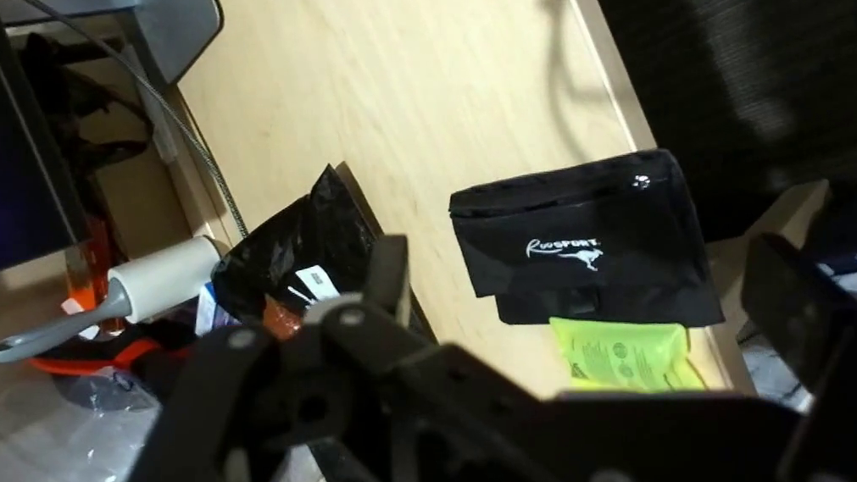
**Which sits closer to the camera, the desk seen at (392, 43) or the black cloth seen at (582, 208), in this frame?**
Should be the black cloth.

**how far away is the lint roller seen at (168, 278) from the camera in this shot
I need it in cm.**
Somewhere near 69.1 cm.

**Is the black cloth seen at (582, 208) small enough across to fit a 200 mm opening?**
Yes.

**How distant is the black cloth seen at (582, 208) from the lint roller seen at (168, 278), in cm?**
My estimate is 52.6 cm.

